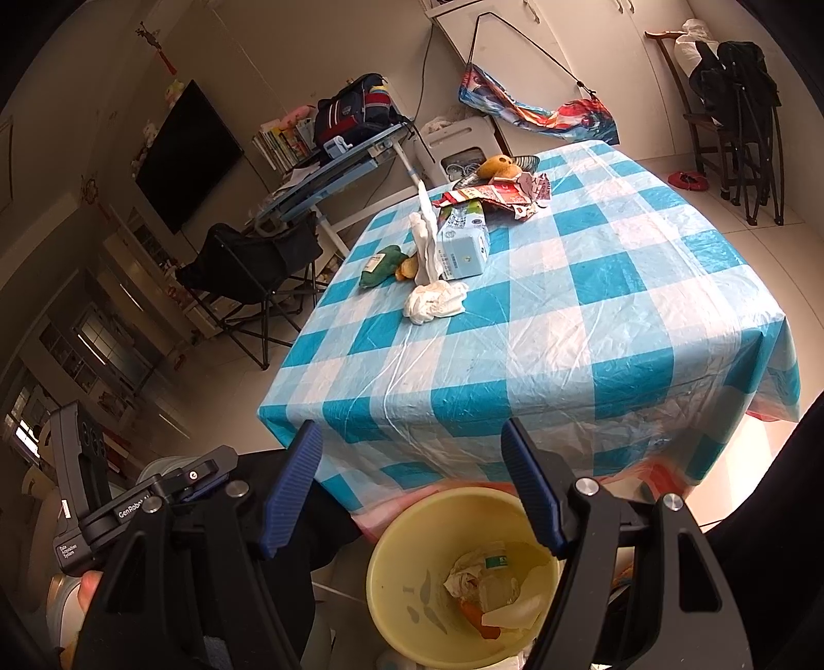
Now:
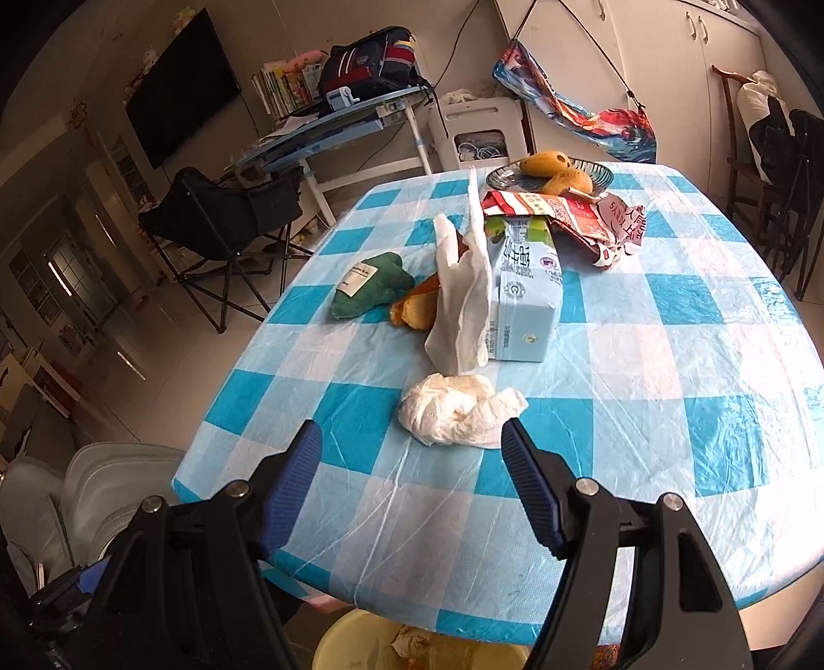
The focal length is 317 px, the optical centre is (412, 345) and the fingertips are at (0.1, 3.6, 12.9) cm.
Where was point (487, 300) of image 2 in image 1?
[435, 240]
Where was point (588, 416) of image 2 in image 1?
[507, 288]
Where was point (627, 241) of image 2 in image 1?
[538, 199]
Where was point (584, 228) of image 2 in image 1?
[507, 199]
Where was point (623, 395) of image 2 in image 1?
[528, 274]
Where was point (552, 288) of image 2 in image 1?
[475, 231]
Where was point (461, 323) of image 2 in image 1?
[426, 257]
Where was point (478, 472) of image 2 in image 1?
[448, 327]
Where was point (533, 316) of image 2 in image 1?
[462, 244]
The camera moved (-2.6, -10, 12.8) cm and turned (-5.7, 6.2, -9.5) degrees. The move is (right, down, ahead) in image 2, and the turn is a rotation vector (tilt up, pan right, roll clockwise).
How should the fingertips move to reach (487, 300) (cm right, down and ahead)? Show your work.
Same point in image 1: (435, 240)
Lens distortion: small
Without the rotation = (435, 240) rotated by (5.7, -6.2, 9.5) degrees = (421, 207)
Parallax in y = 207 - 300 = -93 px
Pixels from centre = 207 - 345 = -138 px
Depth = (focal length * move down - pixels from centre * move ahead) / parallax = (317 * (-10) - (-138) * 12.8) / (-93) = (-3170 - (-1766.4)) / (-93) = -1403.6 / (-93) = 15.1 cm
Right of the camera = (x - centre x) * depth / focal length = (487 - 412) * 15.1 / 317 = 3.6 cm
Down from the camera = (y - centre y) * depth / focal length = (300 - 345) * 15.1 / 317 = -2.1 cm
From the fingertips = (right, down, depth) - fingertips = (3.6, -2.1, 15.1) - (0.1, 3.6, 12.9) = (3.5, -5.7, 2.2) cm
Between the fingers? no
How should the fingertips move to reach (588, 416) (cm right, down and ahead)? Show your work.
Same point in image 1: (507, 288)
Lens distortion: too large to triangulate
Estimated depth: about 13.9 cm
Right of the camera: about 8.9 cm
Down from the camera: about 3.6 cm
From the fingertips = (right, down, depth) - fingertips = (8.9, 3.6, 13.9) - (0.1, 3.6, 12.9) = (8.8, 0.0, 1.0) cm
Between the fingers? no
